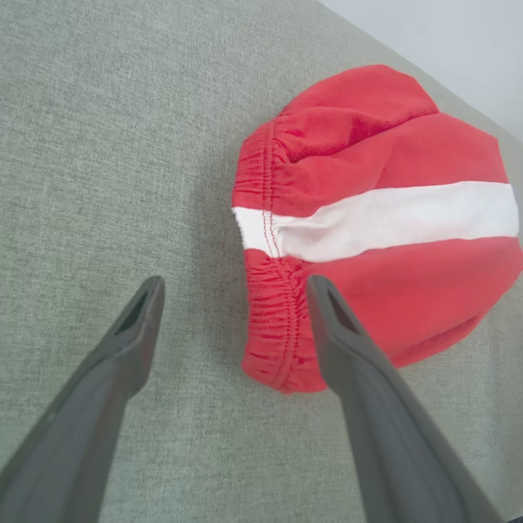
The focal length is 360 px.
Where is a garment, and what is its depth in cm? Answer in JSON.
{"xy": [374, 198], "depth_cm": 19.0}
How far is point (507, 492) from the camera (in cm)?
25.0
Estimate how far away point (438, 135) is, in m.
0.216
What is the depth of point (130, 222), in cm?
15.8
